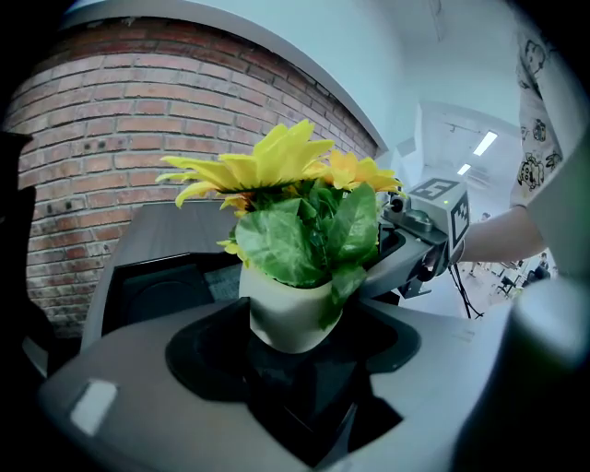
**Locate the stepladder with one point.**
No stepladder in view, so I can't say.

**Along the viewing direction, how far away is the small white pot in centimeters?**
approx. 7.4 cm

